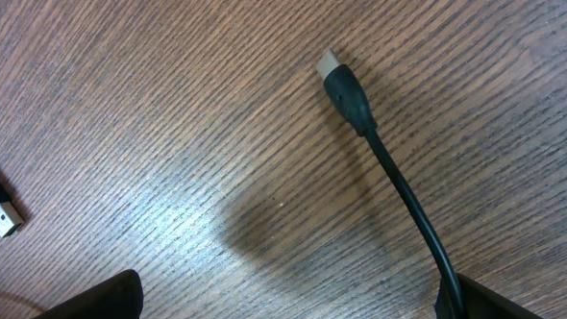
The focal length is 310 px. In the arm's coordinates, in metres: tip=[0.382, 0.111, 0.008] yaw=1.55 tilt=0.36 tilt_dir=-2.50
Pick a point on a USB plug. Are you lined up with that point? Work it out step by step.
USB plug: pixel (6, 220)
Where the gripper would land: (306, 260)
Error right in the picture ≈ -0.138 m
Error up in the picture ≈ 0.005 m
Picture right, in the arm's axes = (cos(yaw), sin(yaw)) = (cos(1.55), sin(1.55)) = (0.021, 1.000)
Picture up, in the arm's axes = (-sin(yaw), cos(yaw)) = (-1.000, 0.021)
Move = error right × picture right + error up × picture up = -0.138 × (0.021, 1.000) + 0.005 × (-1.000, 0.021) = (-0.008, -0.138) m
New position = tip + move = (0.382, 0.111) + (-0.008, -0.138) = (0.374, -0.027) m
Distance to move = √((-0.008)² + (-0.138)²) = 0.138 m
Lined up (within 0.02 m)? 0.138 ≥ 0.02, so no
